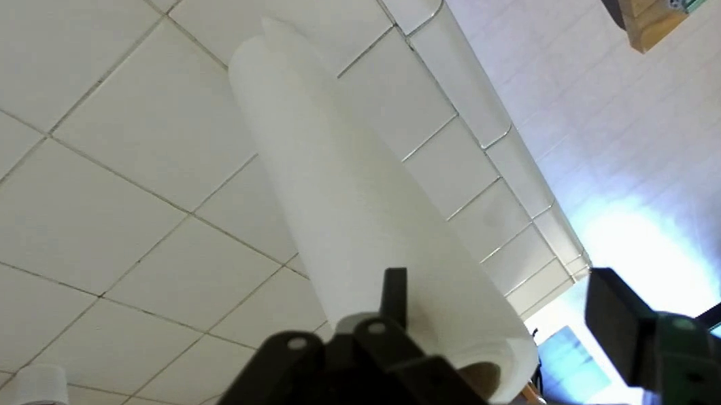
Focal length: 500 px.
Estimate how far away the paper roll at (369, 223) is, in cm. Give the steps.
Real span: about 6.1 cm
Opposite edges: (307, 271), (419, 186)
Span in pixels = sqrt((419 - 307)^2 + (271 - 186)^2) = 141 px
Distance = focal length * real span / span in pixels = 500 * 6.1 / 141 = 21.6 cm
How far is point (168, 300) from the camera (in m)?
0.458
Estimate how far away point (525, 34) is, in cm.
154.8
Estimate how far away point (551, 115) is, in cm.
183.1
